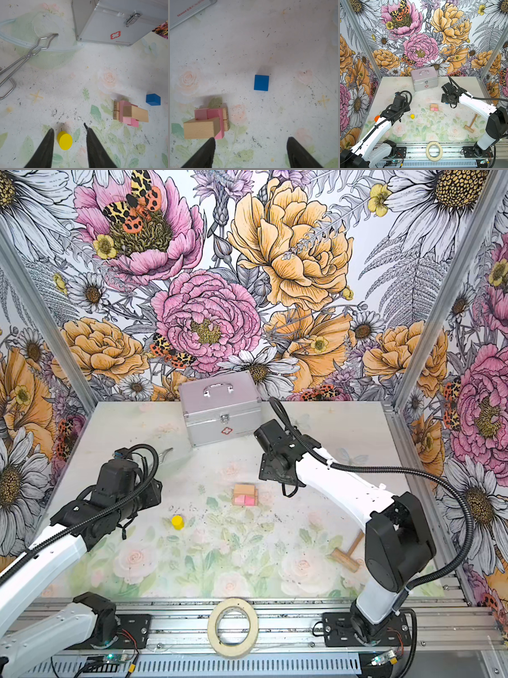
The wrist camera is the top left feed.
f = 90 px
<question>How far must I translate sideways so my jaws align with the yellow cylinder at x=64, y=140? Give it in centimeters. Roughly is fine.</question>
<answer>Around 1cm to the left.</answer>
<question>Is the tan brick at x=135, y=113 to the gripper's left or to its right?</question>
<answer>right</answer>
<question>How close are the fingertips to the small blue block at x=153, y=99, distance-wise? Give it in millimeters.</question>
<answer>Roughly 377mm.</answer>
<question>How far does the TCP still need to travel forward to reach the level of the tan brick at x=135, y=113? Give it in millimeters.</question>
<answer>The tan brick at x=135, y=113: 122mm.</answer>
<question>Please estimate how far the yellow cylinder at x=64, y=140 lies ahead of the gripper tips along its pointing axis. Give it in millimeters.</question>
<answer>Something like 69mm.</answer>
